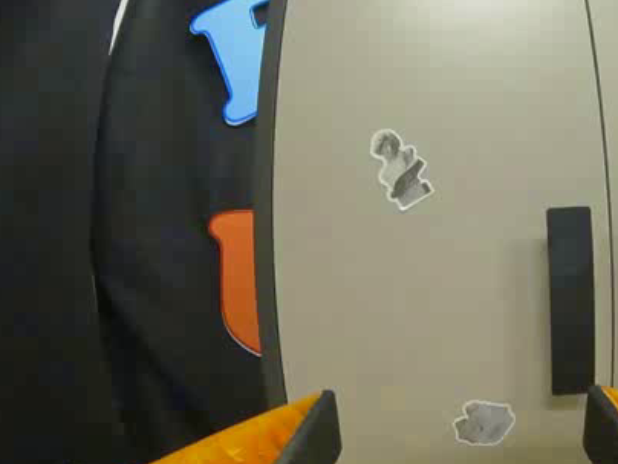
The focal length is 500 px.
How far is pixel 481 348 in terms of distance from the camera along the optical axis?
324mm

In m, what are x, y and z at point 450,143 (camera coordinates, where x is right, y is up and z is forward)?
(0.098, 0.071, 0.328)

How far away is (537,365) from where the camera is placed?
311mm

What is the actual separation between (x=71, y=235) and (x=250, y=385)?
415mm

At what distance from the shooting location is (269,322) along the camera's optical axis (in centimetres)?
37.2

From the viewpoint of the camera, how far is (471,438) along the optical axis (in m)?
0.326

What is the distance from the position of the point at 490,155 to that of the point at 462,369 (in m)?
0.177

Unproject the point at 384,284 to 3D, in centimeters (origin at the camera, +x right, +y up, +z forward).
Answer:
(5.3, -4.2, 34.5)

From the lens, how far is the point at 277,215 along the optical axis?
0.368m

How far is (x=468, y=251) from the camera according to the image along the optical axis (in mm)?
326

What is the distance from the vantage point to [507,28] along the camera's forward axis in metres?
0.312

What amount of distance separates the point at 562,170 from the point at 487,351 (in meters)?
0.157

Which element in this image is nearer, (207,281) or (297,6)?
(297,6)

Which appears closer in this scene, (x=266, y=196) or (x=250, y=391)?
(x=266, y=196)

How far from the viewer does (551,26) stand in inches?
11.84

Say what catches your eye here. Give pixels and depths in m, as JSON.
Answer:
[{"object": "cabinet", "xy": [432, 302], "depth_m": 0.335}]

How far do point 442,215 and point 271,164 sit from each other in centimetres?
13.5
